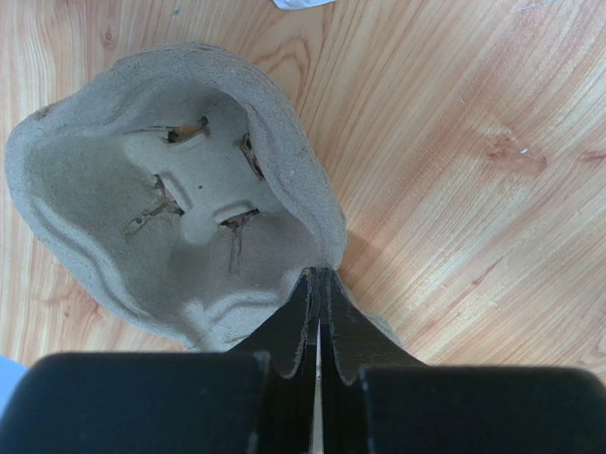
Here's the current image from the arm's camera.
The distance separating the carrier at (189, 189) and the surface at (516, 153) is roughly 13.6 cm.
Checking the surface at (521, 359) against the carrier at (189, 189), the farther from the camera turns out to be the surface at (521, 359).
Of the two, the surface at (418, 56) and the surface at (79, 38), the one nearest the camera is the surface at (418, 56).
